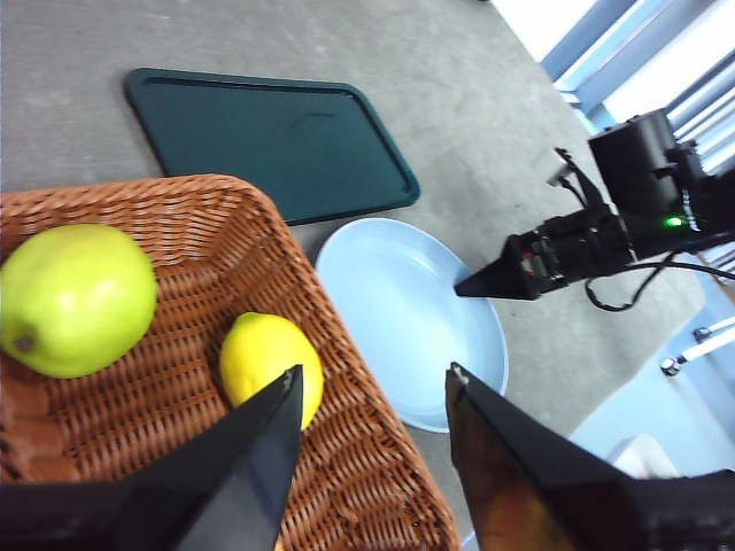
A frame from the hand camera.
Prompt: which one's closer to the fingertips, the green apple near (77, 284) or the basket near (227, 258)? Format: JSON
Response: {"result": "green apple"}

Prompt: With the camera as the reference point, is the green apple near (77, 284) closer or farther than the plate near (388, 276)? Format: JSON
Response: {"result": "closer"}

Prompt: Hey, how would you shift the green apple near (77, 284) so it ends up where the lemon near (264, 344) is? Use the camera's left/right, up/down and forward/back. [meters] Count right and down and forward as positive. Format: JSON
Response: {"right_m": 0.075, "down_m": 0.037, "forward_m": 0.062}

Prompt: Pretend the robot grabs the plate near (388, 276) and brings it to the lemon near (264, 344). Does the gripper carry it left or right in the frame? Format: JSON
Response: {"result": "left"}

